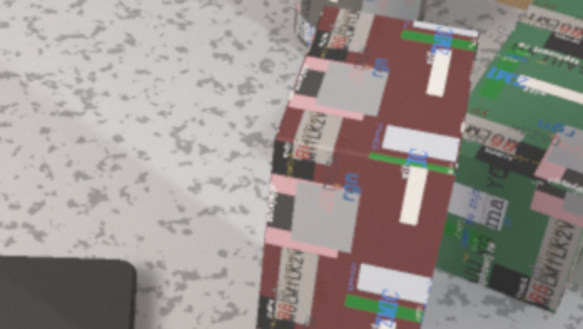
The estimated depth of the surface at column 540, row 241 from the camera is 548 millimeters.
From the look of it, the surface at column 47, row 278 is 539 millimeters from the camera.
Straight-line distance, the surface at column 540, row 241 to the box located at column 555, row 129: 53 millimeters.
Between the surface at column 370, row 196 and the surface at column 99, row 253, the one lying at greater depth is the surface at column 99, row 253.
